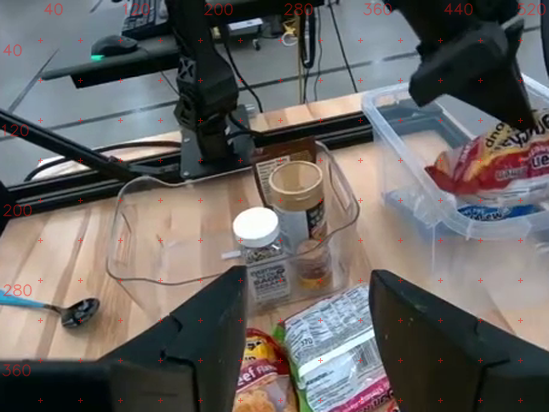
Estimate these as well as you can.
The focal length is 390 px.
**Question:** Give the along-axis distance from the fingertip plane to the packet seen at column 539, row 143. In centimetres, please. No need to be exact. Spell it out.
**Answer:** twenty centimetres

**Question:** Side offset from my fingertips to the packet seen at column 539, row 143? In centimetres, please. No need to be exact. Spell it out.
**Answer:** right: nineteen centimetres

